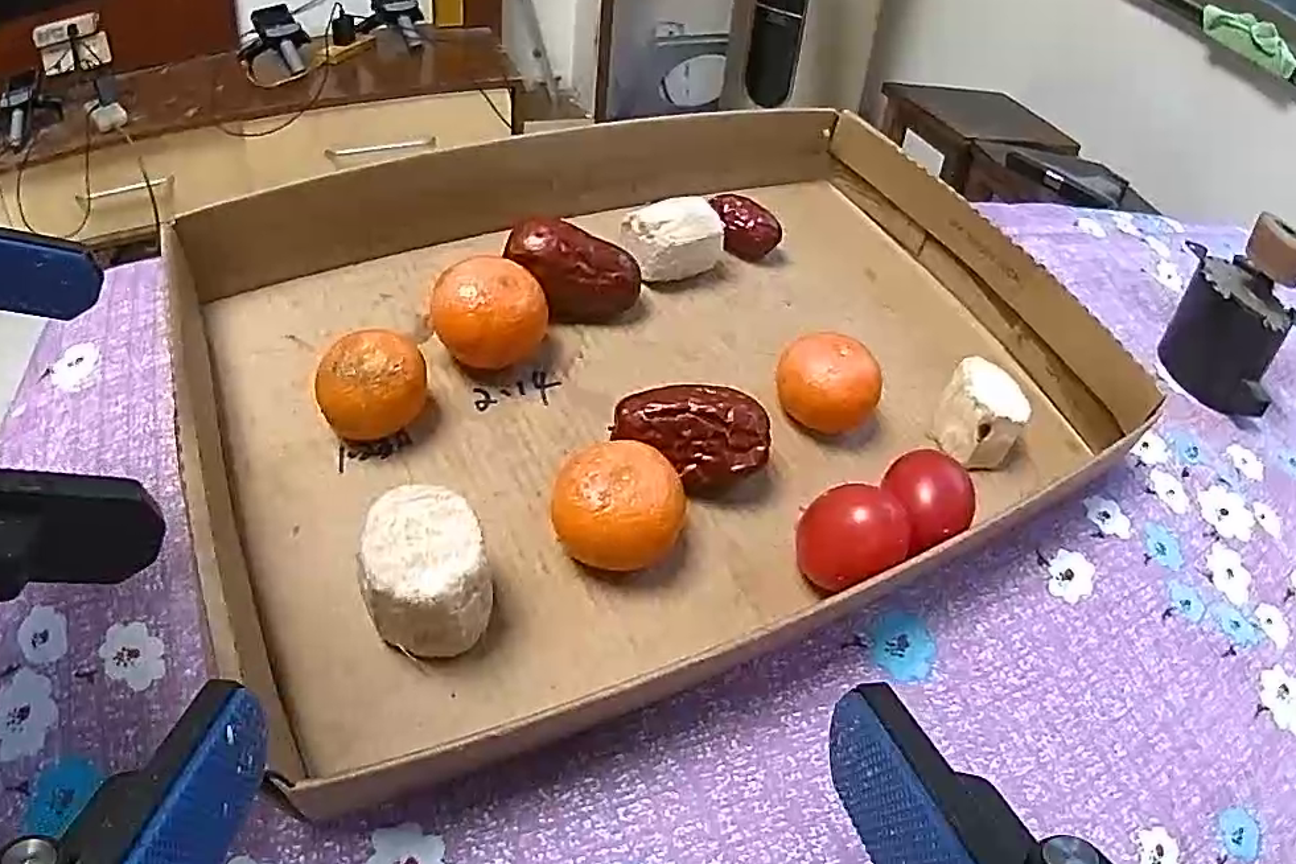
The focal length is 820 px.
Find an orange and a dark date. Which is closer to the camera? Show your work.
Orange: at (613, 492), depth ≈ 19.7 cm
Dark date: at (591, 276), depth ≈ 26.0 cm
Comparison: 19.7 < 26.0
Closer to the camera: orange
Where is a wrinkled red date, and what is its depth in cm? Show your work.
Pixel: (716, 432)
Endpoints: (612, 437), (769, 437)
Apparent span = 769 − 612 = 157 px
Physical span ≈ 4.3 cm
Distance = focal length × physical span / apparent span = 820 × 4.3 / 157 = 22.5 cm
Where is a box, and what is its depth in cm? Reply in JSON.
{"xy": [885, 259], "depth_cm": 31.8}
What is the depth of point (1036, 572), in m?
0.221
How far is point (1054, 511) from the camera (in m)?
0.238
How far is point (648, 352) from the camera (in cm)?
26.6
